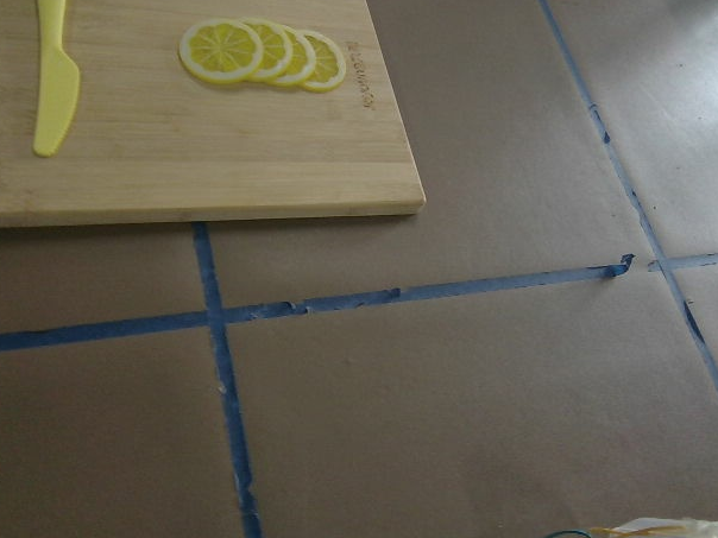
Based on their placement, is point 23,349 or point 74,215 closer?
point 23,349

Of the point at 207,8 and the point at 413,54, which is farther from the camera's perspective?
the point at 413,54

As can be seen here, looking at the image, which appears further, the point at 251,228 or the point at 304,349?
the point at 251,228

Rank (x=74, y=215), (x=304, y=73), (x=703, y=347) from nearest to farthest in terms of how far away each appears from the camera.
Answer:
(x=74, y=215) < (x=304, y=73) < (x=703, y=347)

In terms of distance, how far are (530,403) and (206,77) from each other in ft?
1.081

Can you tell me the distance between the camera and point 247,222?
1.258 ft

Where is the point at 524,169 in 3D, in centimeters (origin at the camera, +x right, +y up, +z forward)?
(14.7, 8.9, 49.2)

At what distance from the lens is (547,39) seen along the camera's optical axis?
0.584 meters

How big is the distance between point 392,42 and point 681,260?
1.092 ft

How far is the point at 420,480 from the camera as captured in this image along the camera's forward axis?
1.139 ft

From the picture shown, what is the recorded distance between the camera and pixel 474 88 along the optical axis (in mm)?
515

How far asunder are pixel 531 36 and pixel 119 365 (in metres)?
0.506

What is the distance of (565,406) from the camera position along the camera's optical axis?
40.4cm

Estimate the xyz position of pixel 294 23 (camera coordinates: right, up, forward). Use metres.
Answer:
(-0.053, 0.202, 0.456)

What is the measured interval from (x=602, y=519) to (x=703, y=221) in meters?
0.323

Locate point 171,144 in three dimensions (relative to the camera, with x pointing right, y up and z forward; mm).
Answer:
(-125, 84, 372)

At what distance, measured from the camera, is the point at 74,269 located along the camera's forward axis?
0.334 metres

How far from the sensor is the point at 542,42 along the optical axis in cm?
57.9

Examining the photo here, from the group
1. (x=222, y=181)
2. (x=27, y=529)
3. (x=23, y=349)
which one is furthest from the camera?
(x=222, y=181)

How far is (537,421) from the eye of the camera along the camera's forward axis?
39.2 centimetres

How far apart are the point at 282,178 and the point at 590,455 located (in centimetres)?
29.5

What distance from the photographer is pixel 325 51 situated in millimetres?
448

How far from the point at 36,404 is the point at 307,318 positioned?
0.161 metres
